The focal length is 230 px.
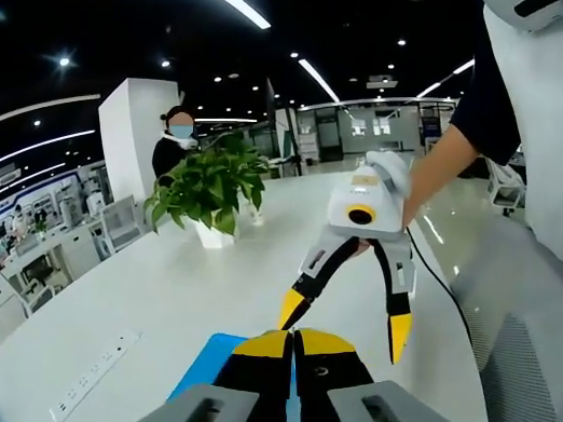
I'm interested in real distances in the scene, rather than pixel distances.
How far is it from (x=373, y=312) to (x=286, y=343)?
0.295 metres

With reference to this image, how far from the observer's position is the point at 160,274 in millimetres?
582

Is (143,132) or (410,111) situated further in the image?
(410,111)

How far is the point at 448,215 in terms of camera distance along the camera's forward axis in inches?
99.91

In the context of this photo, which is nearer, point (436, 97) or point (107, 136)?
point (107, 136)

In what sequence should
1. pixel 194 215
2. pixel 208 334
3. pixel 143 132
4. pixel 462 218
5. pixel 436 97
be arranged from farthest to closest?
1. pixel 436 97
2. pixel 143 132
3. pixel 462 218
4. pixel 194 215
5. pixel 208 334

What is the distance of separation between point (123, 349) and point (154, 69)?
3855 mm

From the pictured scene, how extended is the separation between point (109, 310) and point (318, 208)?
0.818 metres

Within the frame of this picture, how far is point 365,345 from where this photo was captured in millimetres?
266

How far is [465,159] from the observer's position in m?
0.242

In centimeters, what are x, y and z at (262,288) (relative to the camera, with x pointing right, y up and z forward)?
(-4.0, -16.1, 45.4)

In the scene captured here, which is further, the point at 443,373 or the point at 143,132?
the point at 143,132

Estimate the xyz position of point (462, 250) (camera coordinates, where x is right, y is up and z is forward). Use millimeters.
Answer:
(1820, -368, 1742)

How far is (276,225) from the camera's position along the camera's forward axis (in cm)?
81.4

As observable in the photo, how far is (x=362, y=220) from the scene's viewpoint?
20.2 centimetres

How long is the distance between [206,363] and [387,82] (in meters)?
6.116

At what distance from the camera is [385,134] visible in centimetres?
523.4

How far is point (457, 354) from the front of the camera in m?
0.191

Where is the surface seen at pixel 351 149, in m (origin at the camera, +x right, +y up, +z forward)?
(1.797, 1.629, 5.622)

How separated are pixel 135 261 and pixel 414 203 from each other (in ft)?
2.841

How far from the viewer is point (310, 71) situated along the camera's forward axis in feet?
13.082

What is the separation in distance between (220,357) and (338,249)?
0.731 ft

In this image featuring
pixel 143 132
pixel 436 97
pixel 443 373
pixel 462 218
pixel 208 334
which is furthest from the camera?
pixel 436 97
